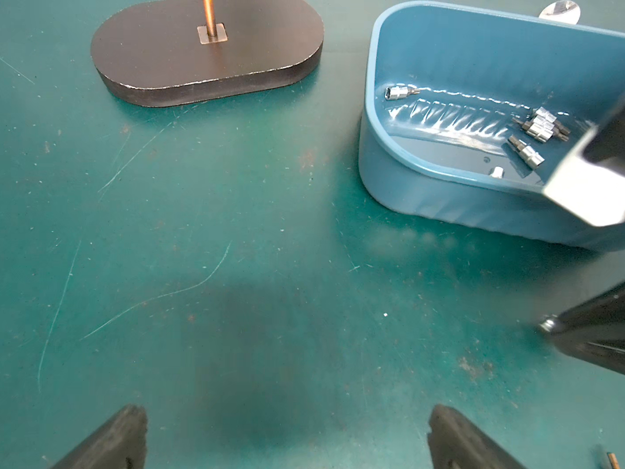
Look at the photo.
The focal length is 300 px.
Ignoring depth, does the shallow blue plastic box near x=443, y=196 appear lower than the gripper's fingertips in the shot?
no
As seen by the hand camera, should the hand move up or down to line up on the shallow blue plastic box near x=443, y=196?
up
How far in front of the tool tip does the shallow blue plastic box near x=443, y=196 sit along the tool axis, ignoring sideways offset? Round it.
5 inches
